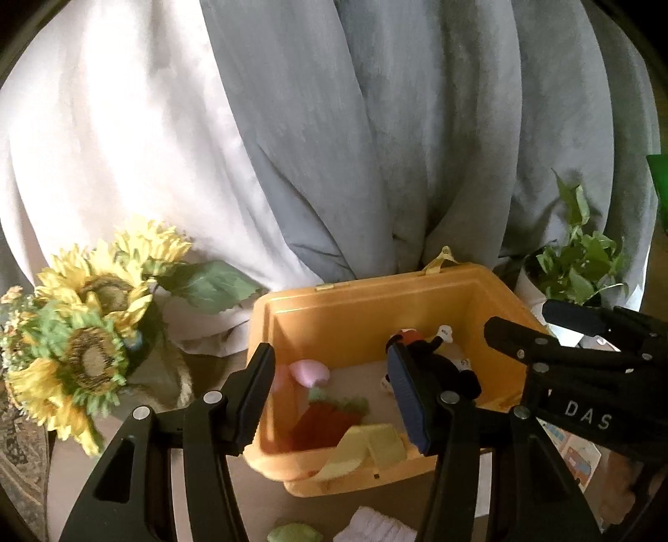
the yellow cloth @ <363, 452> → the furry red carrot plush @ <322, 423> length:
10.3 centimeters
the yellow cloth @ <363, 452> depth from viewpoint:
13.1 centimeters
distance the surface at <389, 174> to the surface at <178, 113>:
23.6 centimeters
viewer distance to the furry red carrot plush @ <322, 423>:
22.4 centimeters
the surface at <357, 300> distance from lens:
28.1 centimeters
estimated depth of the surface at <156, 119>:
16.5 centimeters
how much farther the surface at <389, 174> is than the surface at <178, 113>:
7.8 centimeters
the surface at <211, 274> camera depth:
26.9 centimeters
